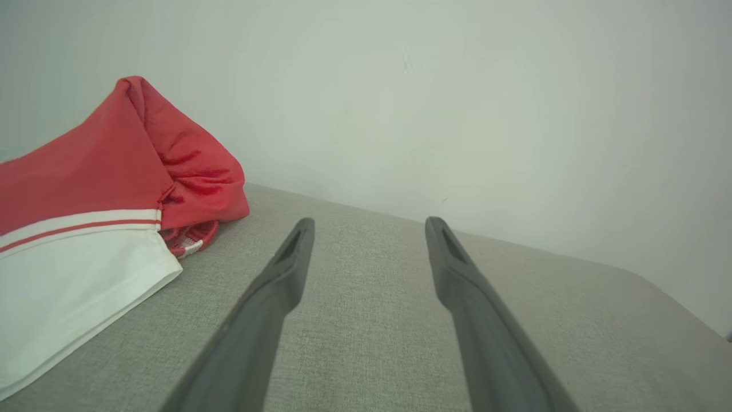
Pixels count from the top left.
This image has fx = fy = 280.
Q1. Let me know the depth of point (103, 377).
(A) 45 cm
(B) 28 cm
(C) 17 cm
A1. C

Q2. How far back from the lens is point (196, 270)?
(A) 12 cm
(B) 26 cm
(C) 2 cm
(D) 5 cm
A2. B

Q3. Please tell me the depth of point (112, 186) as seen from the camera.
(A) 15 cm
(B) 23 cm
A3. B

